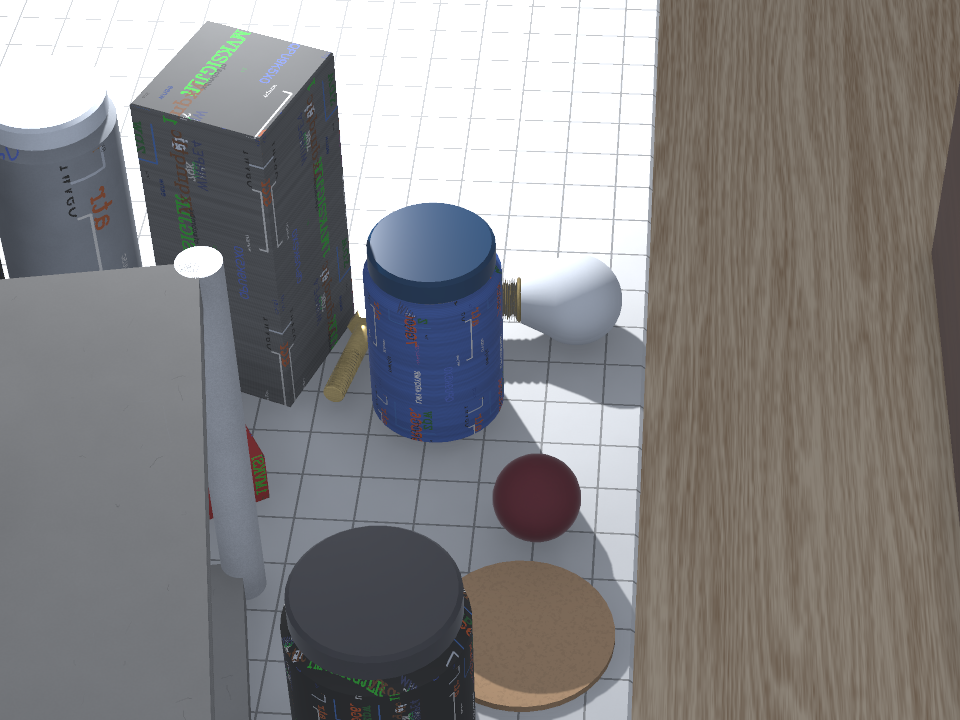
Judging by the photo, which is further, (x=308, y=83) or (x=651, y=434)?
(x=651, y=434)

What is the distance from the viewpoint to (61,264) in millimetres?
1189

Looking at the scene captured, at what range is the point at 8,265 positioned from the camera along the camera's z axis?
3.983 feet

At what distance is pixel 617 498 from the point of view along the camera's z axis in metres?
1.121

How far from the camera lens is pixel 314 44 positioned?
4.646 feet

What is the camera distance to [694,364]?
2.161m

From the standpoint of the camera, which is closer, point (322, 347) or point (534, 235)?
point (322, 347)

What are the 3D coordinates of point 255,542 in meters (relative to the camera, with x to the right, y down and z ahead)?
(-0.109, 0.089, 1.053)

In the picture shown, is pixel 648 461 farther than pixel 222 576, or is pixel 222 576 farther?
pixel 648 461

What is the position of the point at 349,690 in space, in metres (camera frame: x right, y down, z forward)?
(-0.054, 0.137, 0.897)

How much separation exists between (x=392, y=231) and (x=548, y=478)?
14.9 cm

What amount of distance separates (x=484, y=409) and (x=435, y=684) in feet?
0.859

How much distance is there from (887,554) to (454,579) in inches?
44.55

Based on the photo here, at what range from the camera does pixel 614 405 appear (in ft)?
3.838

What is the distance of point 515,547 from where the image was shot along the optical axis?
1098 mm

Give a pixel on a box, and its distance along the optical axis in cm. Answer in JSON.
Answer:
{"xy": [254, 193], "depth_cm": 107.3}

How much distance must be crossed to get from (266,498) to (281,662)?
108 mm

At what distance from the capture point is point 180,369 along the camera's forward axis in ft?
2.911

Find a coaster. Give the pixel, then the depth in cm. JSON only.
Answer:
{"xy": [536, 635], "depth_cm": 105.1}
